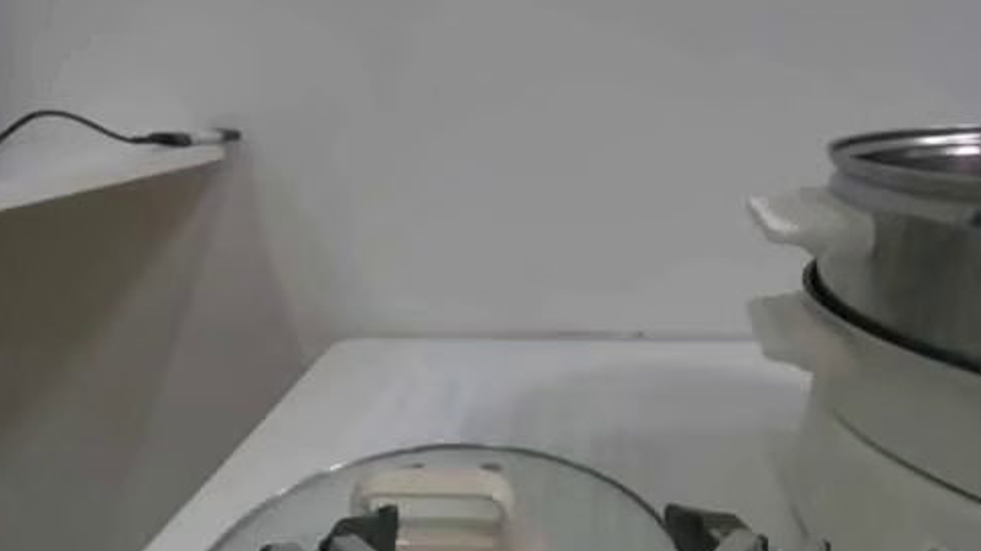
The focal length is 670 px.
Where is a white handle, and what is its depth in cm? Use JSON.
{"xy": [809, 221], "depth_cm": 31.0}
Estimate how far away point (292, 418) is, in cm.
57.5
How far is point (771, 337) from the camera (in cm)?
35.4
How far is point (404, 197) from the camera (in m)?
0.683
